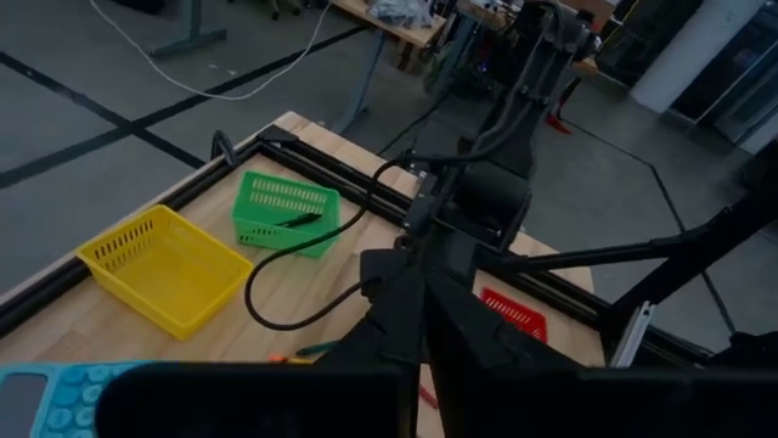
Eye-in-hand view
[request] What's the remaining forward stroke to the blue calculator?
[reply] 178 mm.
[request] To get the tool pointing straight at the blue calculator, which way do I go and by how much?
[reply] Left: 315 mm, down: 205 mm.
